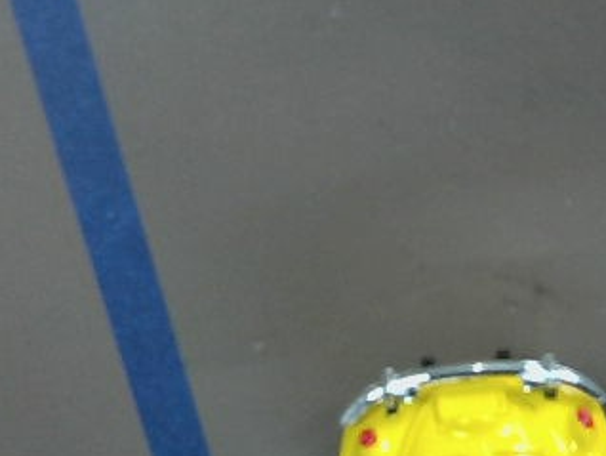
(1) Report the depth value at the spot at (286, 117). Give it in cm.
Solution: Maybe 14 centimeters.
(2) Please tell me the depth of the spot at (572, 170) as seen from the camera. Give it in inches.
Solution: About 5 inches from the camera.
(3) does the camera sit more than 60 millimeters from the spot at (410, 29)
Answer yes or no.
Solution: yes
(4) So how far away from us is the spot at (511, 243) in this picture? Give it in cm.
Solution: It's 14 centimeters away.
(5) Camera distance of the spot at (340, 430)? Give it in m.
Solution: Roughly 0.15 meters from the viewpoint.
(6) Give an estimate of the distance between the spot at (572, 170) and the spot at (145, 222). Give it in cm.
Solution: 7 centimeters
